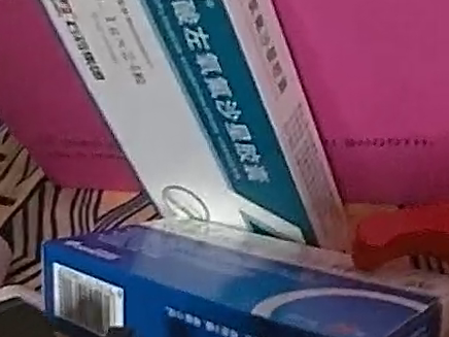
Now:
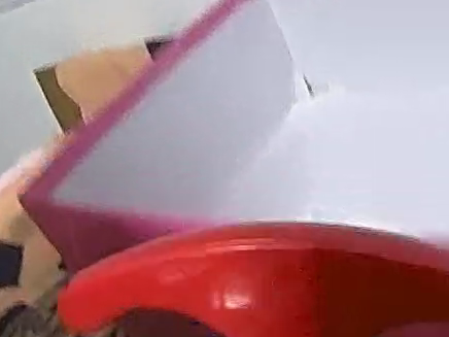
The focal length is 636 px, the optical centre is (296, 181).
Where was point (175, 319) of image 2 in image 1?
hidden
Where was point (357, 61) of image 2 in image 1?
out of view
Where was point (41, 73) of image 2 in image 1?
out of view
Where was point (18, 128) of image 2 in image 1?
out of view
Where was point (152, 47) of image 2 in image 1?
out of view
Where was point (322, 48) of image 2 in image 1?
out of view
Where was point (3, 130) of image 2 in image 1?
out of view
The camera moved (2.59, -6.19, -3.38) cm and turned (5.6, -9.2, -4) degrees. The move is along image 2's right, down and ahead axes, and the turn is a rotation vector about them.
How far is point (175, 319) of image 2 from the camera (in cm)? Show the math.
Same point in image 1: hidden, so can't triangulate
Depth: about 29.6 cm
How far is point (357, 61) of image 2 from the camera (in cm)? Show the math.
Same point in image 1: out of view, so can't triangulate
Depth: about 44.0 cm
